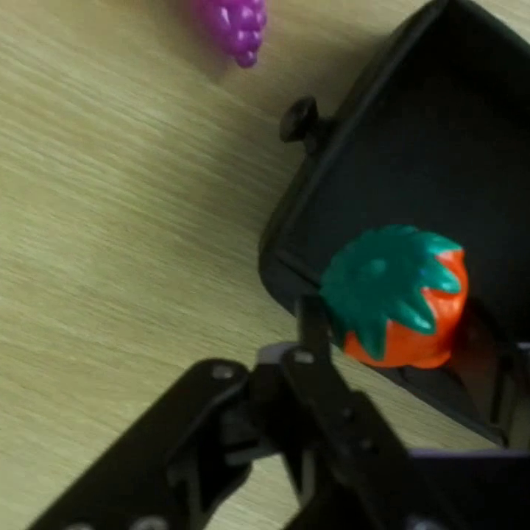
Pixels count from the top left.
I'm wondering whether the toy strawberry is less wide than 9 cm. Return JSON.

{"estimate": true}

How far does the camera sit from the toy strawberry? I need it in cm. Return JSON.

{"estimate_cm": 15.2}

